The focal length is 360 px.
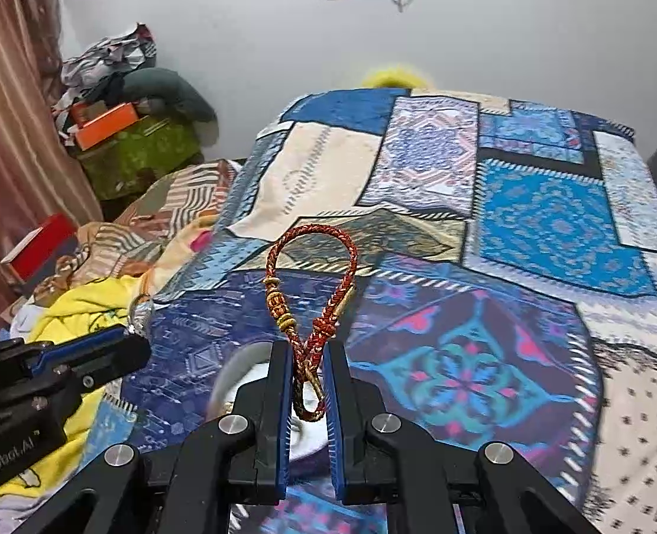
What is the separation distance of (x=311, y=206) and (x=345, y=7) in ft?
3.384

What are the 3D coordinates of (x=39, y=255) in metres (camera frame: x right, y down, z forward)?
(-0.941, -0.035, 0.925)

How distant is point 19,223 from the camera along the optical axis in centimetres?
129.5

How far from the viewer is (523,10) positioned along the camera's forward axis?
88.3 cm

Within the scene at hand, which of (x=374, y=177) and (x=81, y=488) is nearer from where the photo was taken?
(x=81, y=488)

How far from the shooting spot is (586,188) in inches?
18.02

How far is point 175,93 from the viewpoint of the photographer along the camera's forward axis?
138.0 cm

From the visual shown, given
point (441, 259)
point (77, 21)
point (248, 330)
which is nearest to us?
point (248, 330)

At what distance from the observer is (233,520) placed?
186 millimetres

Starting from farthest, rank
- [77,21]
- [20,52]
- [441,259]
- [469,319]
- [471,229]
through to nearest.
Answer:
[77,21]
[20,52]
[471,229]
[441,259]
[469,319]

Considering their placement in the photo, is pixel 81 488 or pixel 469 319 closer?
pixel 81 488

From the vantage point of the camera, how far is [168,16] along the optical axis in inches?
50.49

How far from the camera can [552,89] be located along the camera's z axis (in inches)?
40.58

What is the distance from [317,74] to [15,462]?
151.2 cm

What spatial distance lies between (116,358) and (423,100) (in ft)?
2.274

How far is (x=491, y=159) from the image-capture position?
0.528m

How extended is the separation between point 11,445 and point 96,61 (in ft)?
5.859

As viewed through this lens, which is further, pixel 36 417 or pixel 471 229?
pixel 471 229

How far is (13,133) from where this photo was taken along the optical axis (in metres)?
1.176

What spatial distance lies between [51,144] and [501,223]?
189.8 centimetres

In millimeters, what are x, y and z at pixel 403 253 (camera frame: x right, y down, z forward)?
(73, -13, 350)

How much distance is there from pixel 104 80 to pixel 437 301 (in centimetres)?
162.0

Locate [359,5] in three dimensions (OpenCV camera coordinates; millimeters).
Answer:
(133, -947, 1077)
